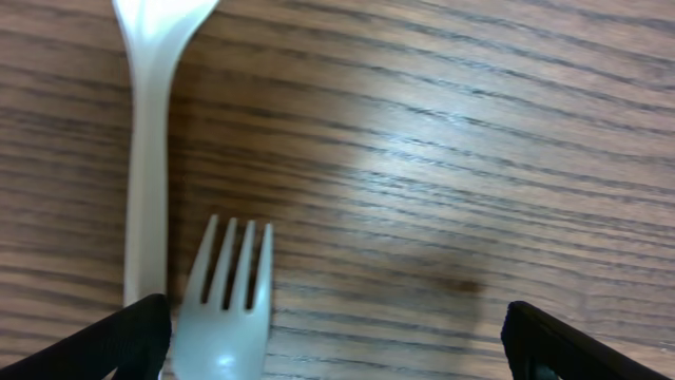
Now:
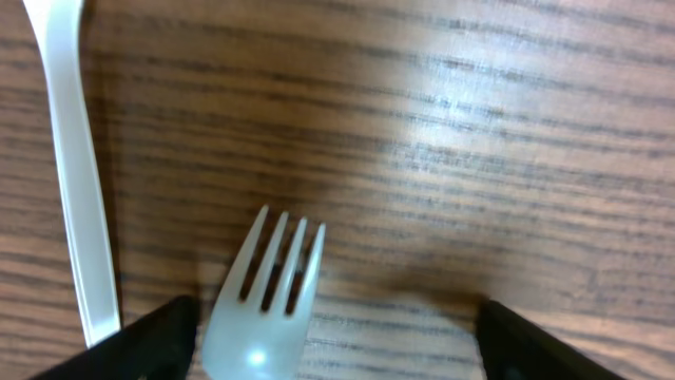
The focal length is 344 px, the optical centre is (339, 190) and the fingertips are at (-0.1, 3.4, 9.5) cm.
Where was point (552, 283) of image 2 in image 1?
[549, 306]
